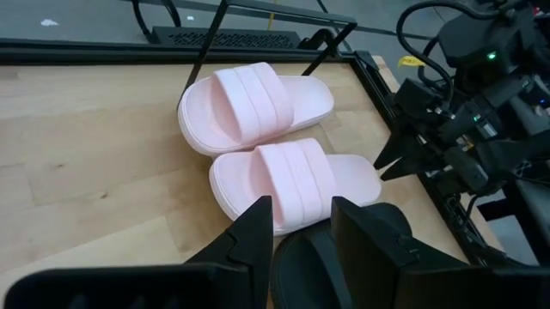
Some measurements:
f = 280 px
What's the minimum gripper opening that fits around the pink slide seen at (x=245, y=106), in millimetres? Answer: 90 millimetres
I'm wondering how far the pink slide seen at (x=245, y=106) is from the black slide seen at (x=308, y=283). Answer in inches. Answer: 7.8 inches
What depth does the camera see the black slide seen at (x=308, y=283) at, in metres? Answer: 0.281 metres
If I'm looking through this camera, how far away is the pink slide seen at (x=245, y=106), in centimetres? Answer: 30.6 centimetres
